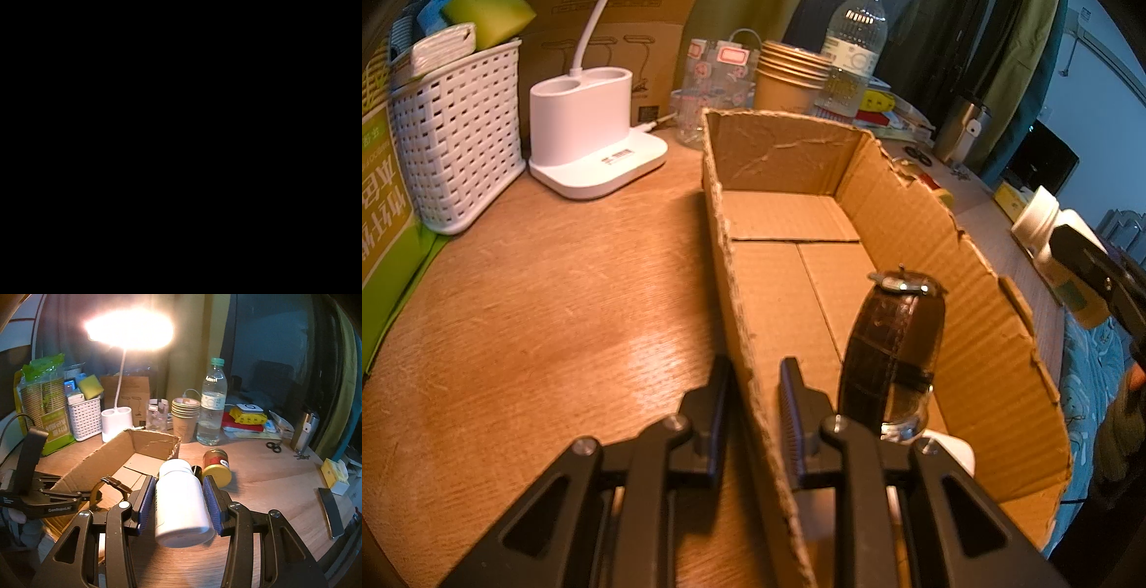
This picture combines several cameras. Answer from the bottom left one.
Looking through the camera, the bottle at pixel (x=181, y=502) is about 86 mm away.
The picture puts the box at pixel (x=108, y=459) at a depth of 245 mm.
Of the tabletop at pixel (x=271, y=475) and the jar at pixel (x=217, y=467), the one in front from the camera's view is the jar.
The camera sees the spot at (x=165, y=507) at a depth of 85 mm.
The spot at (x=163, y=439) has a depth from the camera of 286 mm.
